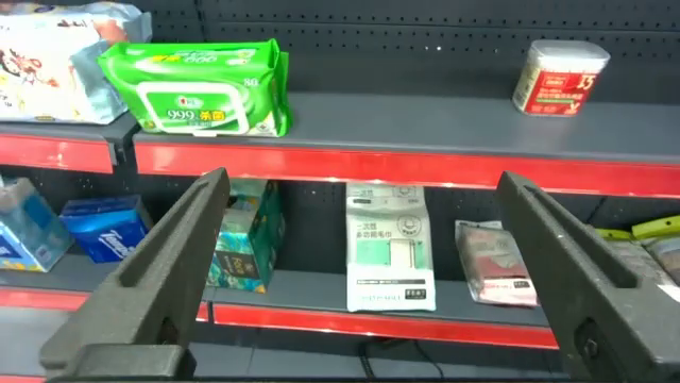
- which of pixel (499, 311) and pixel (206, 151) does the camera see from farther away
(A) pixel (206, 151)
(B) pixel (499, 311)
- B
- Find which of pixel (261, 119) and pixel (48, 284) lies farther from the camera.
(A) pixel (261, 119)
(B) pixel (48, 284)
- B
- Estimate, in the real 3D scene, the distance from pixel (48, 284) to pixel (261, 119).
(A) 16.0 centimetres
(B) 27.3 centimetres
(C) 78.8 centimetres
(D) 46.3 centimetres
- C
- Give me the range from the camera to pixel (379, 264).
(A) 45.2 centimetres
(B) 72.2 centimetres
- B
